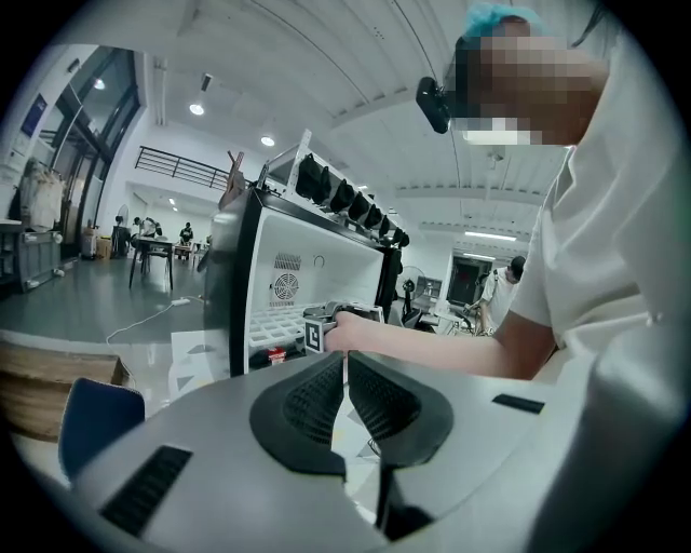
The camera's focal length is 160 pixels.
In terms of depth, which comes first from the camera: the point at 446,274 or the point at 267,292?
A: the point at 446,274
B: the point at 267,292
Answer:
B
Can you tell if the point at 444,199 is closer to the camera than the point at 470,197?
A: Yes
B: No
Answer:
B
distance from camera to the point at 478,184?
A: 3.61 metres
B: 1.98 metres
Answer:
B
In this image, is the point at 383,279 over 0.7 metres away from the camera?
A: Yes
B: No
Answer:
B
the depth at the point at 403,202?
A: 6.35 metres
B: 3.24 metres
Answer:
B
